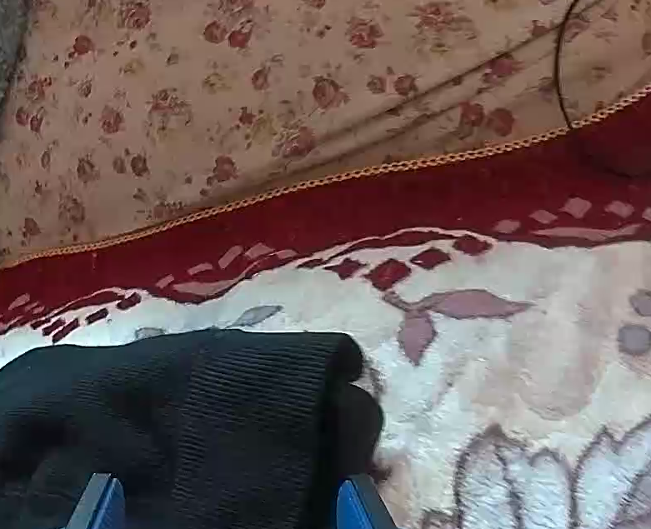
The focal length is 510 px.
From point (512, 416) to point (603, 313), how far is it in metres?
0.085

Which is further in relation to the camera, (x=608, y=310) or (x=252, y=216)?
(x=252, y=216)

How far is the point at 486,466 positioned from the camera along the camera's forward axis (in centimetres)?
19.6

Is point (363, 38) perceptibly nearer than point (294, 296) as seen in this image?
No

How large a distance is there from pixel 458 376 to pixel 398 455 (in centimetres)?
5.0

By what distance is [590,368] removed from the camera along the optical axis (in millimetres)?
222

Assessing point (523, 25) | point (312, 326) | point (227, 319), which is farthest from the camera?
point (523, 25)

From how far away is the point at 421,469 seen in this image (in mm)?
201

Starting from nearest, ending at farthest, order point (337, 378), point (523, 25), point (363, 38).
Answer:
point (337, 378) → point (523, 25) → point (363, 38)

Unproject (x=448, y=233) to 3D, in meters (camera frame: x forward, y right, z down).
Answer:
(0.347, 0.085, -0.023)

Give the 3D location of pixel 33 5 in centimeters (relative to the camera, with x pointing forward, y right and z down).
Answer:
(47.4, -31.2, -32.1)

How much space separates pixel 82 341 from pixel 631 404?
37.4cm

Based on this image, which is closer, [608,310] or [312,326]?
[608,310]

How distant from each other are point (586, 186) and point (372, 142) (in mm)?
178

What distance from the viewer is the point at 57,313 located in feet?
1.437

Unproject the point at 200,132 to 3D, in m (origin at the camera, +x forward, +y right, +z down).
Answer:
(0.456, -0.110, -0.124)

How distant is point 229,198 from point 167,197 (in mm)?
68

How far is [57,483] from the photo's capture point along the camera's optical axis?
0.177 m

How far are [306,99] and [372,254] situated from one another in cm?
16.3

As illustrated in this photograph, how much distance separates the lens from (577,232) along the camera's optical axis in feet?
1.023

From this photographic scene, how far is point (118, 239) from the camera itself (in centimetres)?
50.9

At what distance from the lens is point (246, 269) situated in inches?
15.02

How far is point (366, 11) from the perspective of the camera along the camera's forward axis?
40.8 cm
